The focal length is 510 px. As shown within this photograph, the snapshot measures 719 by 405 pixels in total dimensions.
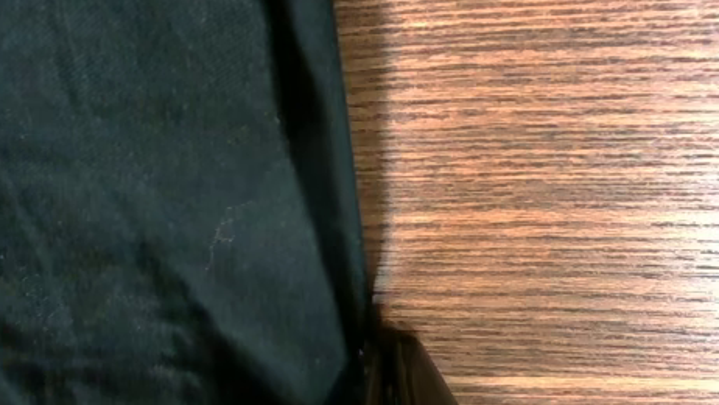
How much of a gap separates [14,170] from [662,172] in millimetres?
110

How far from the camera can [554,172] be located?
7.4 centimetres

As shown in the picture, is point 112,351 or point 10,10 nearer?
point 10,10

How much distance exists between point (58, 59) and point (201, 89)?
2.5 cm

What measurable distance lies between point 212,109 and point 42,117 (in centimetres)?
3.2

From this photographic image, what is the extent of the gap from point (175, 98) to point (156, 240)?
0.028m

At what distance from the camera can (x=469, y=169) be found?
0.077 metres

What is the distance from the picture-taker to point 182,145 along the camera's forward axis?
0.282 feet

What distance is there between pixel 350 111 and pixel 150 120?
1.34 inches

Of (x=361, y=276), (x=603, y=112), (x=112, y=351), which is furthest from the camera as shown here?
(x=112, y=351)

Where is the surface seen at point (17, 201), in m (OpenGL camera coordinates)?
(-0.064, 0.000, -0.099)

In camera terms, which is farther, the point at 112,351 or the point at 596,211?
the point at 112,351

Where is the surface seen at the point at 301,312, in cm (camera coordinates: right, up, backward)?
(-1.1, -2.0, -9.6)

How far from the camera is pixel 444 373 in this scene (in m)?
0.096

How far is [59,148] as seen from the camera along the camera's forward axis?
0.091 meters

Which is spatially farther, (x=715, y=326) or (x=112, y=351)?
(x=112, y=351)

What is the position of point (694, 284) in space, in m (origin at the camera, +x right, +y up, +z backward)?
(0.054, -0.013, -0.077)

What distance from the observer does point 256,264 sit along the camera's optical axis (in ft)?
0.305

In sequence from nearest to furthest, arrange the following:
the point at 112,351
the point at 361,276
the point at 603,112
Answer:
the point at 603,112
the point at 361,276
the point at 112,351

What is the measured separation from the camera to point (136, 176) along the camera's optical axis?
0.297 ft

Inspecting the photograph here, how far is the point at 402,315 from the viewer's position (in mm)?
92

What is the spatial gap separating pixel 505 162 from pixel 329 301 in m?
0.041

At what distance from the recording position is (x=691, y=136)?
0.221 ft
